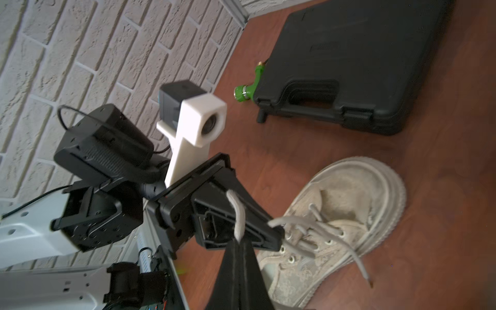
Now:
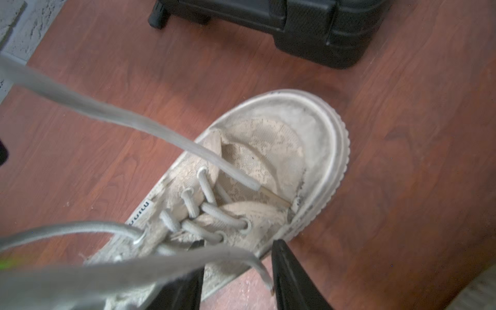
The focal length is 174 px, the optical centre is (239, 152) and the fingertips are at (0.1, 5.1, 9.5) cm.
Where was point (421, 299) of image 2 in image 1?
out of view
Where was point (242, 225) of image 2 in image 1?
[340, 232]
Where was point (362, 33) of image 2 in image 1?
[392, 124]
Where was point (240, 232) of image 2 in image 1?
[340, 237]
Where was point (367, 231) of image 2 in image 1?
[436, 242]
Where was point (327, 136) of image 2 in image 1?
[381, 182]
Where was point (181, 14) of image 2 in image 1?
[275, 114]
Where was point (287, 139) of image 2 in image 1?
[358, 185]
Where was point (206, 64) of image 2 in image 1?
[296, 140]
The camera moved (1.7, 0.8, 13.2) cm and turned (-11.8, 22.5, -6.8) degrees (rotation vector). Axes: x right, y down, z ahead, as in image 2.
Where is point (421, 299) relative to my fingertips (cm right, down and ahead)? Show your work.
In image 1: out of view, so can't triangulate
Depth by eye ~ 10.4 cm
Right of the camera ~ 10.9 cm
Down from the camera ~ 8.2 cm
Offset = (right, down, depth) - fingertips = (10.9, 8.2, 10.4) - (0.1, 5.1, 9.5) = (10.8, 3.1, 0.9) cm
Is that point where the fingertips would close? no
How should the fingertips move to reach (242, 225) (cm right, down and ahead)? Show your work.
In image 1: (340, 232)
Lens distortion: small, but non-square pixels can throw off triangulation
Depth by eye ~ 9.9 cm
Right of the camera ~ 0.2 cm
Down from the camera ~ 3.8 cm
Offset = (right, down, depth) - fingertips = (0.2, 3.8, 9.9) - (0.1, 5.1, 9.5) = (0.1, -1.3, 0.4) cm
Is that point where the fingertips would close? maybe
